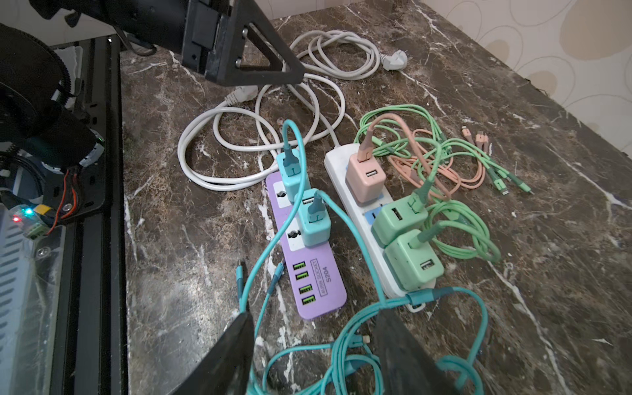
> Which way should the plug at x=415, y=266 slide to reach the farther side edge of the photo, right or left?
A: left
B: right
A: left
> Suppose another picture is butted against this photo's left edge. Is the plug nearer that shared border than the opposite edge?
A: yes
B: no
B: no
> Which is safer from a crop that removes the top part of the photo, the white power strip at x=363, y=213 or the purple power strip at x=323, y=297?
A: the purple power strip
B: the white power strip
A: the purple power strip
